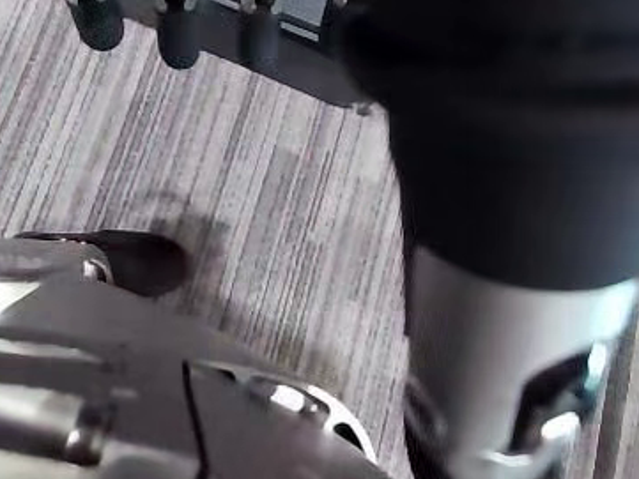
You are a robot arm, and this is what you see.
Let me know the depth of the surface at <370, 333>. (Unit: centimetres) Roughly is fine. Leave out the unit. 63
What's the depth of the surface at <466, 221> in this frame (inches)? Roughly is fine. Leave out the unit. 3
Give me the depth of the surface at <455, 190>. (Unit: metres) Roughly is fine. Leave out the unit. 0.07
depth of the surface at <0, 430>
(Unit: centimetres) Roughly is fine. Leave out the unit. 10
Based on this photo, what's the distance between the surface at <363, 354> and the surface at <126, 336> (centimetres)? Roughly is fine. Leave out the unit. 47
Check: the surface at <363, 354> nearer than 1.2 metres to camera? yes
